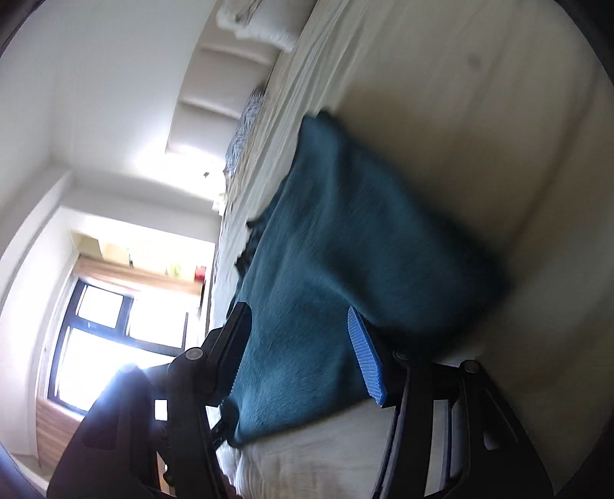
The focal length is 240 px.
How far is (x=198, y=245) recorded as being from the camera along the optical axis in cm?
224.8

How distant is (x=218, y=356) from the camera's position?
3.01 inches

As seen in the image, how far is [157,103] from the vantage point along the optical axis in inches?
57.59

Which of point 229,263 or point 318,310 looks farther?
point 229,263

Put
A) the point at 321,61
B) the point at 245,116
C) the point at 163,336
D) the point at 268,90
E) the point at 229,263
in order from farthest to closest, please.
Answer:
the point at 163,336 > the point at 245,116 > the point at 268,90 > the point at 229,263 > the point at 321,61

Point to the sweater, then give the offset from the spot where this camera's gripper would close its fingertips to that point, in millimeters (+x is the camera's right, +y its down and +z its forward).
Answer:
(346, 248), offset (28, -36, 20)

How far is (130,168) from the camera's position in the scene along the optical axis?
1.886 metres

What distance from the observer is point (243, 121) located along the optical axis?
131.1cm

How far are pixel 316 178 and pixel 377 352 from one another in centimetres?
15.7

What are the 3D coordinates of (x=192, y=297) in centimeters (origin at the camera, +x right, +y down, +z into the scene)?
(-127.2, 58.7, 256.3)

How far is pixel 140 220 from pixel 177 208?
44.1 centimetres

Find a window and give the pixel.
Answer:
(103,325)

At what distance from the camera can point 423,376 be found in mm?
63

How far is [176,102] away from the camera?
1395mm

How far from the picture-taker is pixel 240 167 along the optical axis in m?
1.137

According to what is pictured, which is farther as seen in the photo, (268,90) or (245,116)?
(245,116)

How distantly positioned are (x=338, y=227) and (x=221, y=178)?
2220 millimetres

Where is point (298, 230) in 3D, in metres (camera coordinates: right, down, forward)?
(-0.001, -0.014, 0.202)

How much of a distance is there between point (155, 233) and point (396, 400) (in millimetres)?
2479
